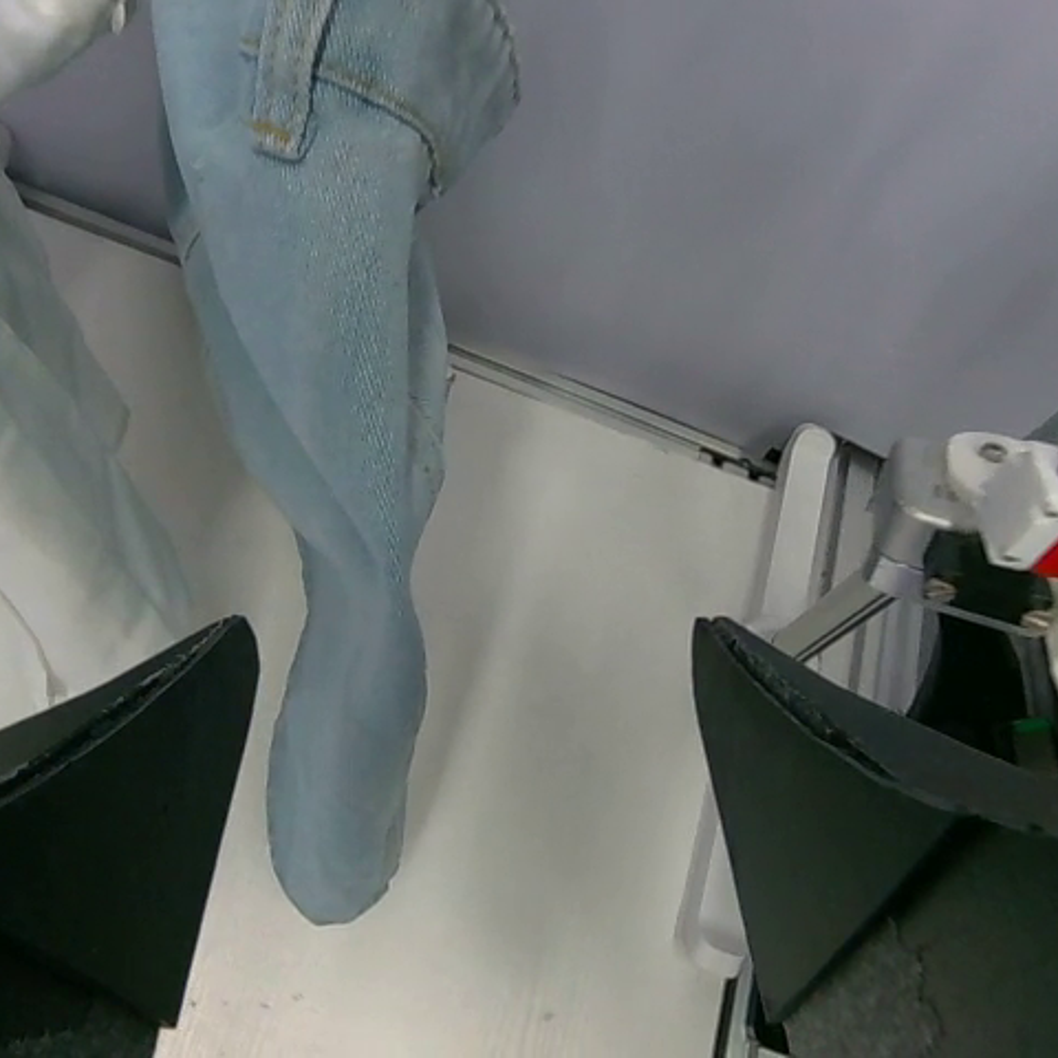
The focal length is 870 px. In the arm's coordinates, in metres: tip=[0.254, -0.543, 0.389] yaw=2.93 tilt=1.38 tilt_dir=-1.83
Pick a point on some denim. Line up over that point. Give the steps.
Denim: at (320, 115)
Where the gripper would land: (383, 836)
Gap right in the picture ≈ -0.037 m
Gap up in the picture ≈ 0.101 m
Picture right, in the arm's axes = (cos(yaw), sin(yaw)) = (cos(2.93), sin(2.93)) = (-0.978, 0.210)
Picture up, in the arm's axes = (-sin(yaw), cos(yaw)) = (-0.210, -0.978)
Move = gap right * picture right + gap up * picture up = -0.037 * (-0.978, 0.210) + 0.101 * (-0.210, -0.978) = (0.015, -0.107) m
Target = tip + move = (0.254, -0.543) + (0.015, -0.107) = (0.269, -0.650) m
Distance to move = sqrt(0.015^2 + (-0.107)^2) = 0.108 m
Already lined up (within 0.02 m)? 0.108 >= 0.02, so no
